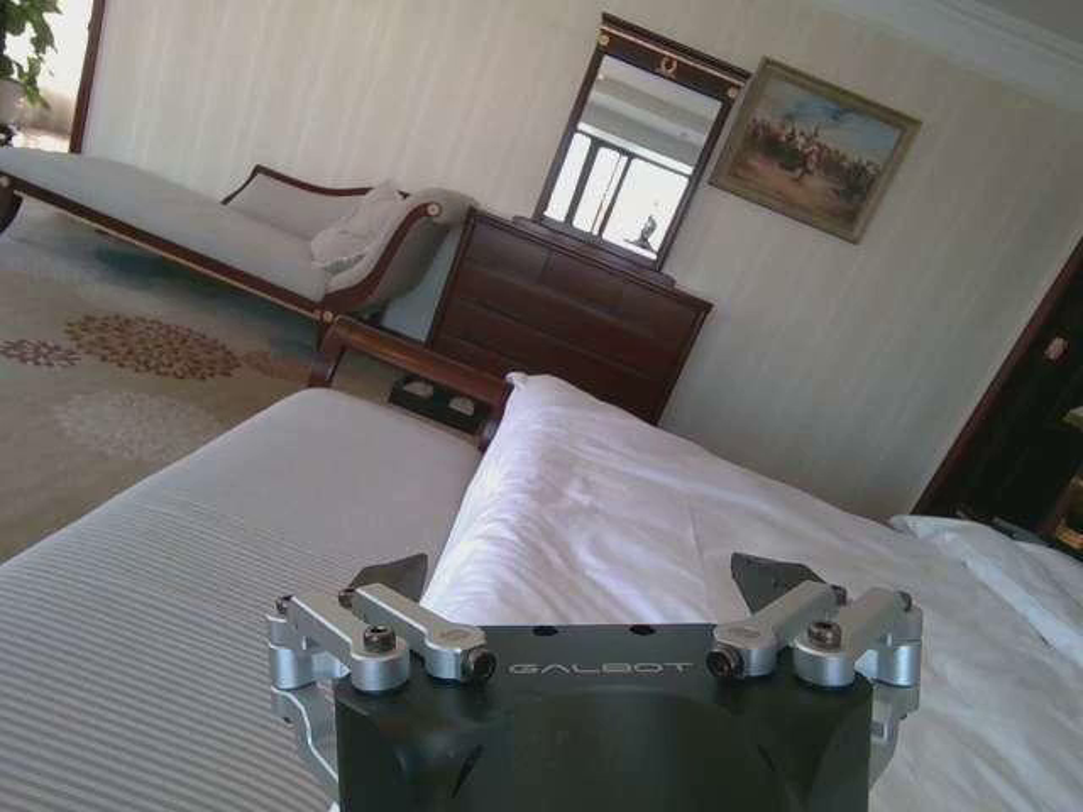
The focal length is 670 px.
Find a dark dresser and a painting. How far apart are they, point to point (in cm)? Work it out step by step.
Dark dresser: at (532, 303), depth: about 304.2 cm
Painting: at (814, 151), depth: about 319.9 cm
Offset in the image plane: about 156.0 cm
Depth offset = 319.9 - 304.2 = 15.7 cm
Distance = sqrt(offset in the image plane^2 + depth offset^2) = sqrt(156.0^2 + 15.7^2) = 156.8 cm
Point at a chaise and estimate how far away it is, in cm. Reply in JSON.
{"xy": [246, 241], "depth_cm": 286.7}
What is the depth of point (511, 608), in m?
0.719
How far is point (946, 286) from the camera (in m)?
3.327
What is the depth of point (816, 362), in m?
3.477
